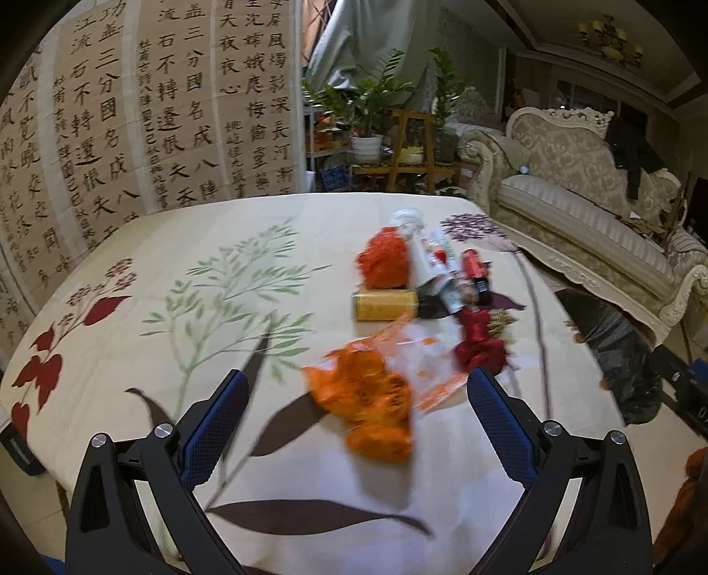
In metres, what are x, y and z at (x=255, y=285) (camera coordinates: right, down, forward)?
(-0.106, -0.012, 0.270)

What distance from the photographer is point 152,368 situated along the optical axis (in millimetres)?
182

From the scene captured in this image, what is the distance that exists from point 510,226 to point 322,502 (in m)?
1.71

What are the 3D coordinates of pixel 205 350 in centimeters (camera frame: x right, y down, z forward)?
(-12.9, 4.5, 20.2)

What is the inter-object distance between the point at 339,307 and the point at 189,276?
0.630ft

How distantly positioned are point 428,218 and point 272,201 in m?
0.28

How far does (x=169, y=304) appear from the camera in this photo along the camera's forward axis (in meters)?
0.24

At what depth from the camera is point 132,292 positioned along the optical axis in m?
0.26

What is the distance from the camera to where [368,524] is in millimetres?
111

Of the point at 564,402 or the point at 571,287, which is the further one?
the point at 571,287

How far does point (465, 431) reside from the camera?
0.506 ft

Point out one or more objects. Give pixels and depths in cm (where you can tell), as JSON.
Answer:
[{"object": "gold can", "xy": [385, 304], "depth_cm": 22.1}, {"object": "floral tablecloth", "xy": [132, 274], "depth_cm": 28.9}, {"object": "dark red fabric wad", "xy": [479, 349], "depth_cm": 18.0}, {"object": "clear orange-printed packet", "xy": [421, 358]}, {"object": "small red bottle", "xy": [473, 267], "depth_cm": 26.6}, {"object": "orange crumpled wrapper", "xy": [367, 406], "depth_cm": 14.7}]

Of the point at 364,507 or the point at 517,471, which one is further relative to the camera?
the point at 364,507

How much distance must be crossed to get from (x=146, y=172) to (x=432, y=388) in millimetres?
987

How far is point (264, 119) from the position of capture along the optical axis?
2.683 feet

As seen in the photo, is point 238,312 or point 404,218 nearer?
point 238,312

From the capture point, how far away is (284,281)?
0.28 m

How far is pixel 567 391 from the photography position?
165mm
